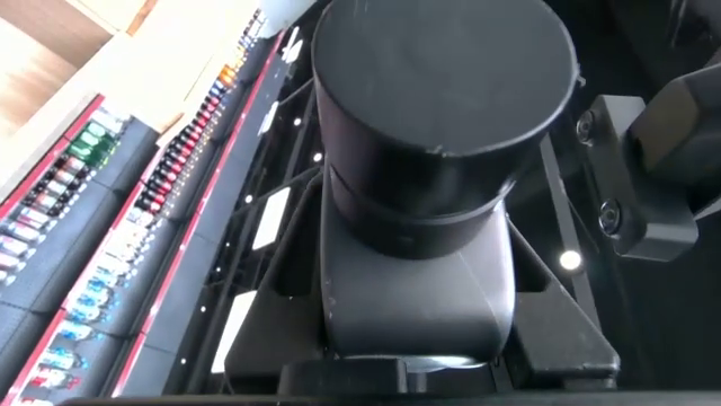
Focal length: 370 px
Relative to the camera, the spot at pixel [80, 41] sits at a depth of 70.3 centimeters.
